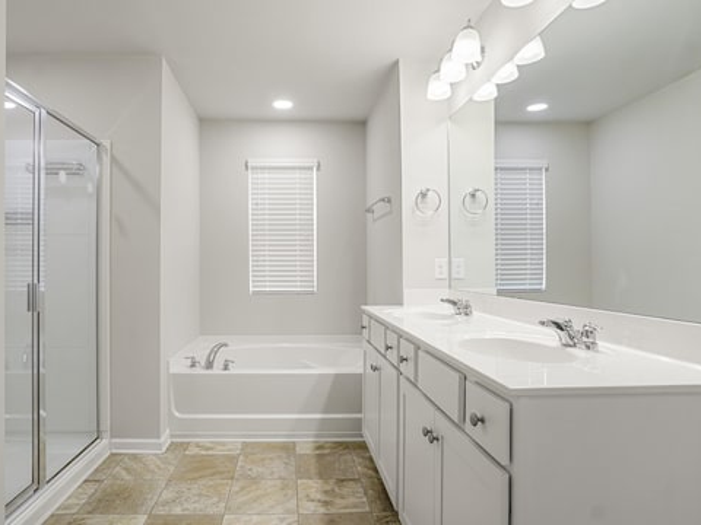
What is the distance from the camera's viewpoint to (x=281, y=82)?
3.42 meters

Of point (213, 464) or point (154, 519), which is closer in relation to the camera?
point (154, 519)

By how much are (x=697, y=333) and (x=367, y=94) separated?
2970mm

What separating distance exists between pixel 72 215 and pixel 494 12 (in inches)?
98.3

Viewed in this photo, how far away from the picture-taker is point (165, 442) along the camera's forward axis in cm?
302

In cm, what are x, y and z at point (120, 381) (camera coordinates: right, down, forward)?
(-141, 73, 297)

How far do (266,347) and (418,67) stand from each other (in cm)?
245

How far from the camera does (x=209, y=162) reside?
167 inches

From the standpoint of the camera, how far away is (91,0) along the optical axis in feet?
7.95

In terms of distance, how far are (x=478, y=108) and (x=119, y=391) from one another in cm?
267

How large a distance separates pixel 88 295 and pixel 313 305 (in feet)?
6.20

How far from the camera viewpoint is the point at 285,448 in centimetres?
300

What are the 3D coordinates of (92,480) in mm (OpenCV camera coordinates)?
(-1368, 1160, 2581)

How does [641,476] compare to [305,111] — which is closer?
[641,476]

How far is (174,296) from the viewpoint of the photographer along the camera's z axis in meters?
3.36

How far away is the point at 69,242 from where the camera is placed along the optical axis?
2673mm

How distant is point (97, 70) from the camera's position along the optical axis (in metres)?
3.00

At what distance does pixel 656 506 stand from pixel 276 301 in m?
3.57

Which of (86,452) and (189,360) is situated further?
(189,360)

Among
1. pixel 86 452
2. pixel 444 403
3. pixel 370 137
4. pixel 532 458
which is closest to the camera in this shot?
pixel 532 458

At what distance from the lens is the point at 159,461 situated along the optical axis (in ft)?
9.25

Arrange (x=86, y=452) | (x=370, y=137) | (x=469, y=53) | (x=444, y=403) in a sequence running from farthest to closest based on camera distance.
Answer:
(x=370, y=137), (x=86, y=452), (x=469, y=53), (x=444, y=403)

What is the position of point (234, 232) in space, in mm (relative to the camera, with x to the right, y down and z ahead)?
(-1030, -267, 4284)
